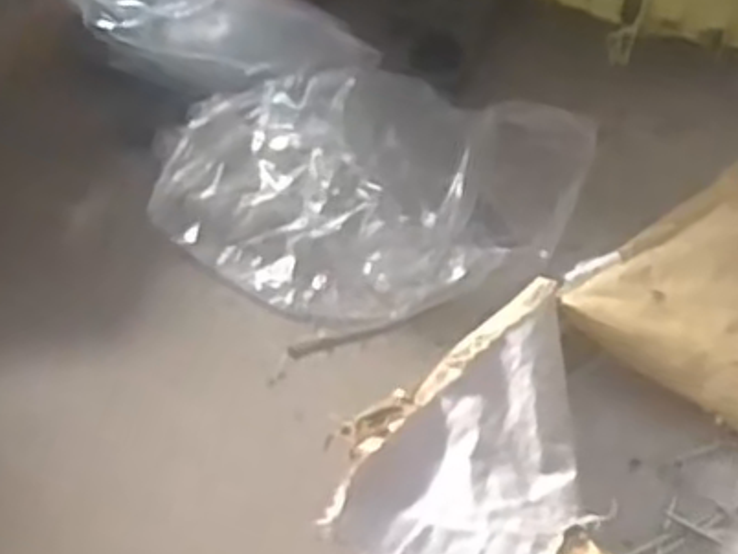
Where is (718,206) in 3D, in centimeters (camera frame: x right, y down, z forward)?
(30.8, -6.2, 99.0)

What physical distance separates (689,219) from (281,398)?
1.286 ft

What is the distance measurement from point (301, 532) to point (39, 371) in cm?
30.8

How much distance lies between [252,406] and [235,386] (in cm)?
2.7

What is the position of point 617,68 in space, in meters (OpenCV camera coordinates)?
(0.260, -0.218, 1.170)

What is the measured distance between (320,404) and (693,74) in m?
0.527

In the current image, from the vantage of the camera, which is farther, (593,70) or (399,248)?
(593,70)

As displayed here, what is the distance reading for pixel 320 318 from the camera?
1051 mm

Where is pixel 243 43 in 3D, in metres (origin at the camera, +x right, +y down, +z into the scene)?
(-0.133, -0.249, 1.212)

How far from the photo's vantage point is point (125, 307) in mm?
1097

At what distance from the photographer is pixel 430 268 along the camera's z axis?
105.7 centimetres

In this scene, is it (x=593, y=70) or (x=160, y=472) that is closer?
(x=160, y=472)

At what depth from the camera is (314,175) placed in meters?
1.099

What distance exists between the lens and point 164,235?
3.664 feet

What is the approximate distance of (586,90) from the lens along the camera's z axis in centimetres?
117.8

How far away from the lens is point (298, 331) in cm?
104.6

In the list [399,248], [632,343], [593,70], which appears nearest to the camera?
[632,343]

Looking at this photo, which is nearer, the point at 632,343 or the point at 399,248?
the point at 632,343

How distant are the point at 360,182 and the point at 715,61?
15.69 inches

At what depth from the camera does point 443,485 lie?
0.851m

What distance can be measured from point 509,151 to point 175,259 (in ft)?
1.117

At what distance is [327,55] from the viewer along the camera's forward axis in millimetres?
1190

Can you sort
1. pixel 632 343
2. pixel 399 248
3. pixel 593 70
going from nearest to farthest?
pixel 632 343 < pixel 399 248 < pixel 593 70
